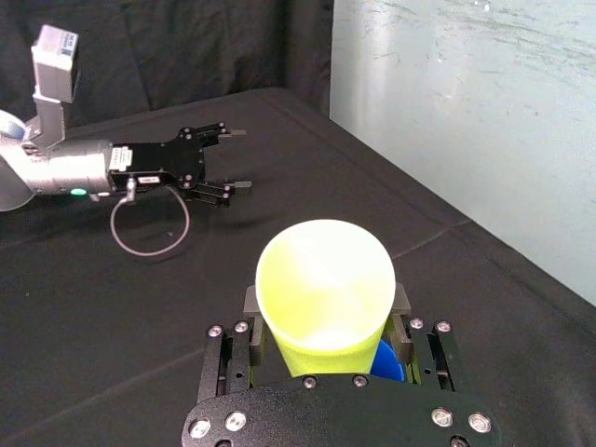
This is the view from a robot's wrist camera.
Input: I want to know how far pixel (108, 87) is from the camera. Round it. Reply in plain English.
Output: I'd say 0.71 meters.
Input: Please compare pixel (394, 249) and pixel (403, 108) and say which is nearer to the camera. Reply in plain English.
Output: It looks like pixel (394, 249) is nearer.
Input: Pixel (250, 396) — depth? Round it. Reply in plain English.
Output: About 0.12 meters.
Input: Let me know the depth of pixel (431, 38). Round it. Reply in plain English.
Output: Estimated at 0.78 meters.
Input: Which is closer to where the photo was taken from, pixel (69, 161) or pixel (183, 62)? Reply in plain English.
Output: It's pixel (69, 161).
